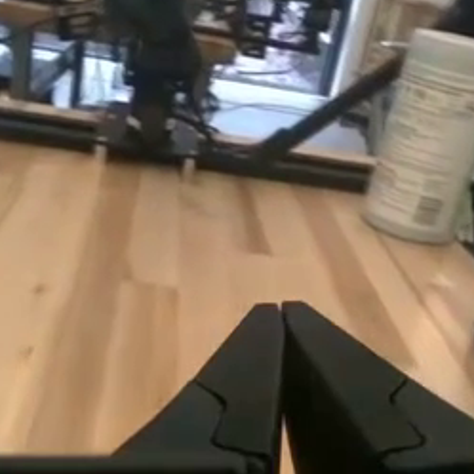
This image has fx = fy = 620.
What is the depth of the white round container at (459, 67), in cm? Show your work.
Physical size ~ 21.2 cm
Edges: (401, 237), (467, 39)
Apparent size = sqrt((467 - 401)**2 + (237 - 39)**2) = 209 px
Distance = focal length * physical size / apparent size = 620 * 21.2 / 209 = 62.9 cm
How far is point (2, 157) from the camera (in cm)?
68.8
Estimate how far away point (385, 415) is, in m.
0.067
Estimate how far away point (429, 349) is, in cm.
47.4
